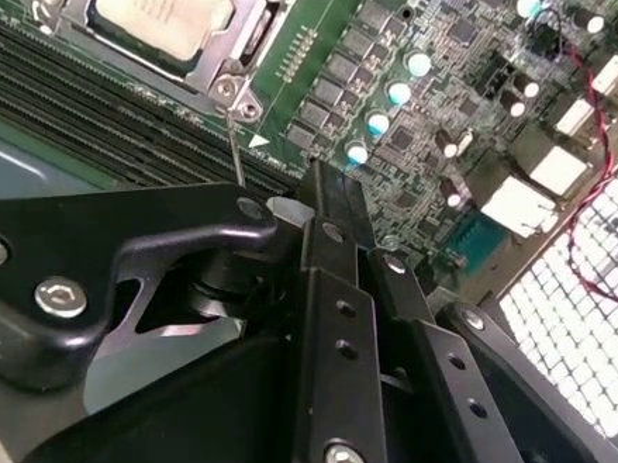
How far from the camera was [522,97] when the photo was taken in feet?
0.683

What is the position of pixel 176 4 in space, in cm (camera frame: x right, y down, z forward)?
(-4.6, -7.9, 19.3)

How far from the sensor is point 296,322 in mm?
88

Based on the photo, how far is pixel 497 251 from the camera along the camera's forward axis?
232mm

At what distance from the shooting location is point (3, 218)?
0.077 meters

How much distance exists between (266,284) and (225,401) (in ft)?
0.138

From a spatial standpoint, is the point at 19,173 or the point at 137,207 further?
the point at 19,173

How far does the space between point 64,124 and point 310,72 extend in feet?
0.330

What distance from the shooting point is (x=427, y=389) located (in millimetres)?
86

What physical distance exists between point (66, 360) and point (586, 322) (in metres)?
0.158

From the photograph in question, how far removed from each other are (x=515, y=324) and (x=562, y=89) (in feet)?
0.297

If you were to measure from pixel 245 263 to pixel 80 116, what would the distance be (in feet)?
0.482

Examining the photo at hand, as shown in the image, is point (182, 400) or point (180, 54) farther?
point (180, 54)

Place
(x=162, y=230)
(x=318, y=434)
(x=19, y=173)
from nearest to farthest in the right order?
1. (x=318, y=434)
2. (x=162, y=230)
3. (x=19, y=173)

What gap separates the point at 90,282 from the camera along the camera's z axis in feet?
0.247

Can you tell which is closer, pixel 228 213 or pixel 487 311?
pixel 228 213

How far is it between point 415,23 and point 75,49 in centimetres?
12.7

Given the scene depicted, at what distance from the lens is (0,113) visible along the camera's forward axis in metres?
0.218

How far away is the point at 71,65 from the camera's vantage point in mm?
209

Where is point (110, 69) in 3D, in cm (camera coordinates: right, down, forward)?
(-7.6, -6.2, 21.1)

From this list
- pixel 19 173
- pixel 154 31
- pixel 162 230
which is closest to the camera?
pixel 162 230

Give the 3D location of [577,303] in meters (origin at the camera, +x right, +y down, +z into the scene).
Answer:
(0.086, 0.023, 0.182)

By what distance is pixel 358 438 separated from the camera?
67mm
